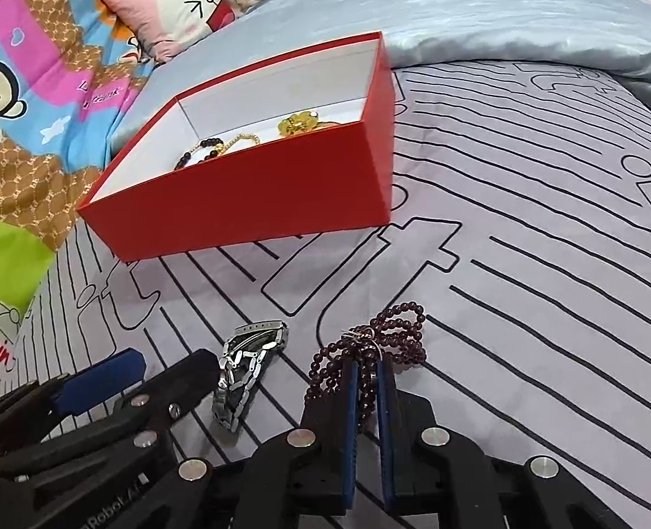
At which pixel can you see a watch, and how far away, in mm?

(248, 361), 162 mm

